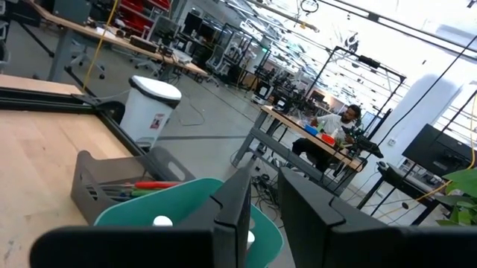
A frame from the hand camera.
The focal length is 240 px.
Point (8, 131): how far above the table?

0.0 cm

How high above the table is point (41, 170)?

0.0 cm

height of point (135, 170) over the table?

2.8 cm

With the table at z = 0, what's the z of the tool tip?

31.4 cm

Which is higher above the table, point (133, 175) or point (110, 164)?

point (110, 164)

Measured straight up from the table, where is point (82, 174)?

6.9 cm

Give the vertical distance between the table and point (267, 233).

11.2 cm

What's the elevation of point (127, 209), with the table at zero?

11.5 cm

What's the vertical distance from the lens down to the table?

35.5 cm

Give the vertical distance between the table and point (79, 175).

5.9 cm

